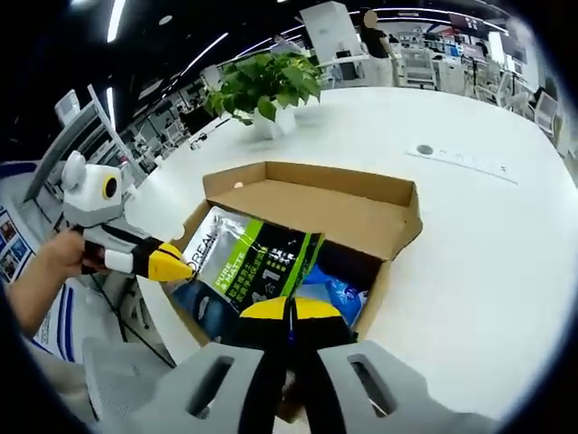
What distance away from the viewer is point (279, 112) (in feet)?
1.791

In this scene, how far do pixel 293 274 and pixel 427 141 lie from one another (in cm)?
43.7

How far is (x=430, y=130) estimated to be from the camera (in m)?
0.360

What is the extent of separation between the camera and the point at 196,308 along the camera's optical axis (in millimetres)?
149

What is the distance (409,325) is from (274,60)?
64.9cm

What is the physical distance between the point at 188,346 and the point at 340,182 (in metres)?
0.375

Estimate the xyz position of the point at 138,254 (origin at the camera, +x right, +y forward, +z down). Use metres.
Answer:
(-0.145, 0.137, 0.039)

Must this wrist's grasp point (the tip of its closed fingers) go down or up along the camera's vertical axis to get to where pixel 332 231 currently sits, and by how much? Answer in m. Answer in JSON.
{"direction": "up", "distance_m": 0.038}

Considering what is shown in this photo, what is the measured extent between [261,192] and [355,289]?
0.722 ft

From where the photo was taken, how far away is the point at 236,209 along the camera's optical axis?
0.826 feet

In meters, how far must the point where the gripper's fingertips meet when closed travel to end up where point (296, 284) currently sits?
0.009

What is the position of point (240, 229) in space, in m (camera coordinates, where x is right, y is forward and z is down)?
(-0.047, 0.178, 0.015)

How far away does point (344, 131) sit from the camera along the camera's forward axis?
0.479 meters

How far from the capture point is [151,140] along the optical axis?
427.9 centimetres

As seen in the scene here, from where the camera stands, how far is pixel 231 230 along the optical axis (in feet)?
0.597

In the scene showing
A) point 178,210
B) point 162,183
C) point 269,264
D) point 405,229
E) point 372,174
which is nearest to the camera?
point 269,264

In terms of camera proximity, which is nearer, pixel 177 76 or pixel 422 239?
pixel 422 239

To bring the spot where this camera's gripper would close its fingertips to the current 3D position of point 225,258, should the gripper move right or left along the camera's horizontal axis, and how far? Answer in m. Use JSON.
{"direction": "left", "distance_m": 0.071}

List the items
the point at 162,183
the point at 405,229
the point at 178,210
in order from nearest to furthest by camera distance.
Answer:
the point at 405,229 < the point at 178,210 < the point at 162,183

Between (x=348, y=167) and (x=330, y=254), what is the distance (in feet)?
0.814

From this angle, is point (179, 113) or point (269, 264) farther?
point (179, 113)

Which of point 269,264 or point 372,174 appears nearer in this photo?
point 269,264

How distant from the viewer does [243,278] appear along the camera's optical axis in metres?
0.148

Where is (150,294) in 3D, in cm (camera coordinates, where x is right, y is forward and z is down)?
(-32.8, 33.0, 18.9)

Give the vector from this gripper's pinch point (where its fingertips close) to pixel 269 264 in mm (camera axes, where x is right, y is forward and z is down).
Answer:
(-27, 18, -16)

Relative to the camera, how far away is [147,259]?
141 millimetres

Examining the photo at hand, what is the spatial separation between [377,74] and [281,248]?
3120 millimetres
